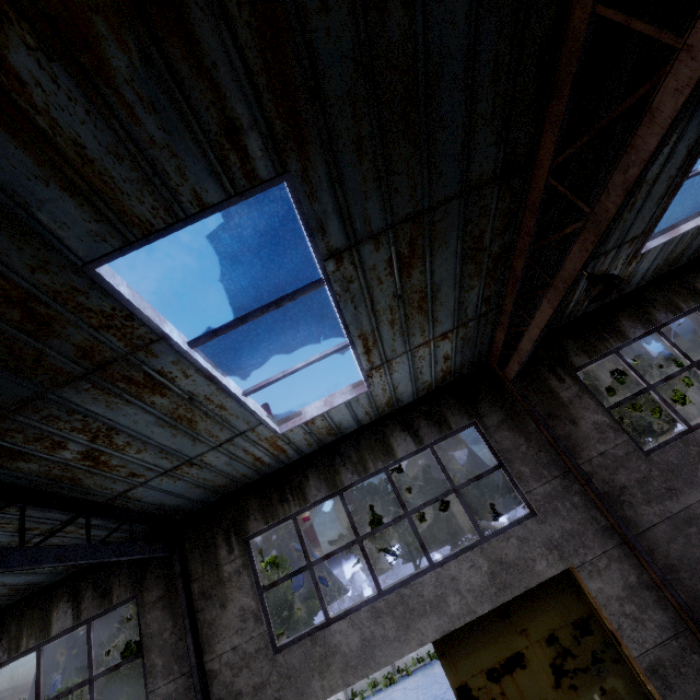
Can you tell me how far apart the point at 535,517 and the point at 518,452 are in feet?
4.02

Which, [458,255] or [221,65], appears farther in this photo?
[458,255]

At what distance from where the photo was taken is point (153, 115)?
8.19ft

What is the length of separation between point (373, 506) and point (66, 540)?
19.2 metres

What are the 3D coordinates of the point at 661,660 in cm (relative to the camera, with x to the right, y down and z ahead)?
(492, 490, 554)

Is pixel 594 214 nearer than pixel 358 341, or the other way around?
pixel 594 214

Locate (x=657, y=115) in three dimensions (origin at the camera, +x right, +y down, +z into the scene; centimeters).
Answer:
(250, -190, 284)

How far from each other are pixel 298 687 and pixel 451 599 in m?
3.09

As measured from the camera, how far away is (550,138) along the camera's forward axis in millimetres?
3881

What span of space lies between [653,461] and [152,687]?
34.1 feet

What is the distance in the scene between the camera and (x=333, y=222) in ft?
12.3

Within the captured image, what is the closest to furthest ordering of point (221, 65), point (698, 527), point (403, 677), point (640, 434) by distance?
point (221, 65) < point (698, 527) < point (403, 677) < point (640, 434)

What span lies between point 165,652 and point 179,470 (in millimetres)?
3691

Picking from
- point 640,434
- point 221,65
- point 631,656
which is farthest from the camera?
point 640,434

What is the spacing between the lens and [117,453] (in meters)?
5.21

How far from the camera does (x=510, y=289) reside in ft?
19.7

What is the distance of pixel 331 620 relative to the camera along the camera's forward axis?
6551mm

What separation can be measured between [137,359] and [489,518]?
91.4 feet

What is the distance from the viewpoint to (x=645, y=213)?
6105 millimetres

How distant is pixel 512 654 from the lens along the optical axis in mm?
6023

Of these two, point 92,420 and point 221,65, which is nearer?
point 221,65

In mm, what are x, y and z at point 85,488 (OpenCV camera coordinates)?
(-4186, 2193, 5547)

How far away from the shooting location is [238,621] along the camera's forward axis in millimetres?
6742
